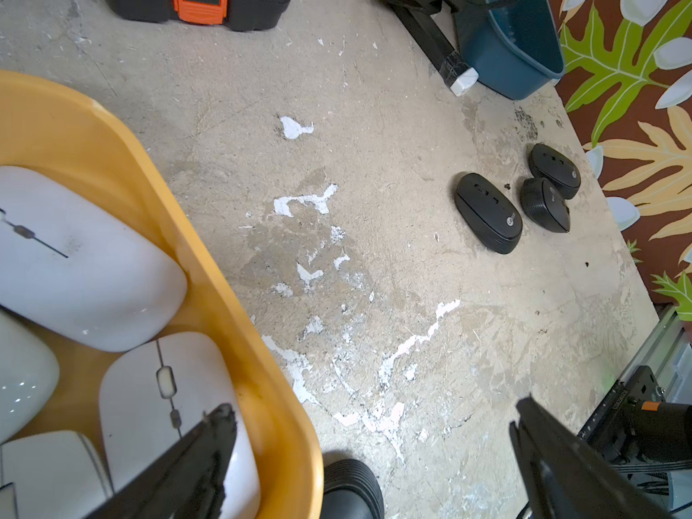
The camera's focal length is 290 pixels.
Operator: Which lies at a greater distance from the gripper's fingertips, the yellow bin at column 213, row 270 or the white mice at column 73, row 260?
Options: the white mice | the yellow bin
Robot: the white mice
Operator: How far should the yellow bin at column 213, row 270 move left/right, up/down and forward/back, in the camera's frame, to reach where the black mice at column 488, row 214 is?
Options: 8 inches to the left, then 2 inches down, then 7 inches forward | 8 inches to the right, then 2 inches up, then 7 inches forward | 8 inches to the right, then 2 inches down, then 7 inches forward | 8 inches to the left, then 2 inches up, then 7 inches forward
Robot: 8 inches to the right, then 2 inches up, then 7 inches forward
